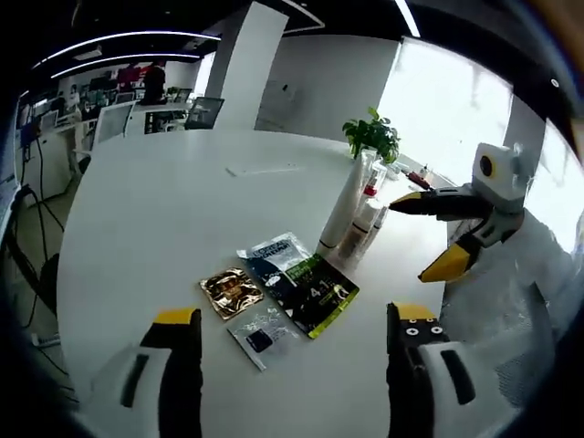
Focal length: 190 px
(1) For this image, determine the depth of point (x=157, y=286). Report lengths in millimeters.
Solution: 184
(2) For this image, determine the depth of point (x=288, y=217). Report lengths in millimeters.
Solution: 389
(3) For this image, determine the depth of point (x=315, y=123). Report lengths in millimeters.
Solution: 2782
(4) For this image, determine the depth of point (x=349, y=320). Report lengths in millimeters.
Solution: 227
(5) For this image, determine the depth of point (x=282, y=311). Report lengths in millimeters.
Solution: 216
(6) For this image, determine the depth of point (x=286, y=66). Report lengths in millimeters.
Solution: 2737
